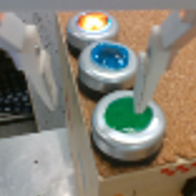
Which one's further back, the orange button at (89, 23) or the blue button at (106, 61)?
The orange button is more distant.
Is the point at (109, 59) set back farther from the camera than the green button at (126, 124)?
Yes.
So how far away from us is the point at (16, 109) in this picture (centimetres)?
168.0 centimetres from the camera.
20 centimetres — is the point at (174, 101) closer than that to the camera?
No.
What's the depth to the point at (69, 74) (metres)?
The point at (69, 74) sits about 0.374 metres away.
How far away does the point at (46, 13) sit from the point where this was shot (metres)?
It's about 1.112 metres away.
